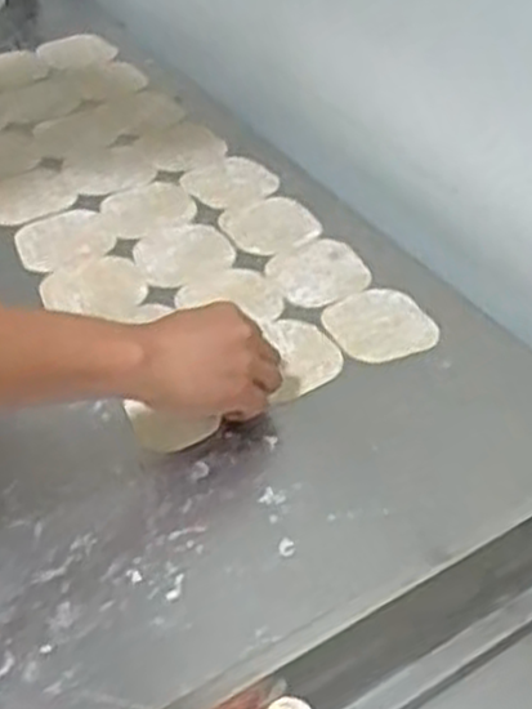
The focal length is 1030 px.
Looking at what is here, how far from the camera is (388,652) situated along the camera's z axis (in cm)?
58.5

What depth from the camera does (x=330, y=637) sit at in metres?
0.560

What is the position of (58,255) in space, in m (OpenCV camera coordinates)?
(-0.176, -0.084, 0.882)

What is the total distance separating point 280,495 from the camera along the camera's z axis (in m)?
0.688

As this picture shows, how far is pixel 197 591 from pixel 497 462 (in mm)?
208

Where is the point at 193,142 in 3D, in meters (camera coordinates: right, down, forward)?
(-0.071, -0.208, 1.003)

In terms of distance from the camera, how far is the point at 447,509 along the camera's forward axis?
0.647 metres

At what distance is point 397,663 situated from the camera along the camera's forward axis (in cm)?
58.9

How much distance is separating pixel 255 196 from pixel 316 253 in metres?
0.097

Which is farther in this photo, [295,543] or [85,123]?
[85,123]

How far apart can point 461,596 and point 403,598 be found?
0.042 m

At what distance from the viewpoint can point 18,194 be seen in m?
0.949

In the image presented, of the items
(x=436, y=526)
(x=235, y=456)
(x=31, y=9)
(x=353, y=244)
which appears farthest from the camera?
(x=31, y=9)

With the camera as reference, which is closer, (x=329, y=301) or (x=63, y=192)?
(x=329, y=301)

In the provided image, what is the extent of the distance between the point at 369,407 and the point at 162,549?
183mm

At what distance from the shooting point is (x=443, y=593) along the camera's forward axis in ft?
1.924

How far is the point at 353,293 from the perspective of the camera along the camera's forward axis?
834mm

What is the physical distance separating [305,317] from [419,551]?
9.75 inches

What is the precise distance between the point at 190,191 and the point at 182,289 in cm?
14.2

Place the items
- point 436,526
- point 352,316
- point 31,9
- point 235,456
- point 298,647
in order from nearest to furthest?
point 298,647, point 436,526, point 235,456, point 352,316, point 31,9

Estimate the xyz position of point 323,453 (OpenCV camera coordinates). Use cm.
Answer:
(4.1, 6.8, 71.9)

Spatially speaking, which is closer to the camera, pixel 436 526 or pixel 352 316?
pixel 436 526

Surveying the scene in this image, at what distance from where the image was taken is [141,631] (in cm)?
62.1
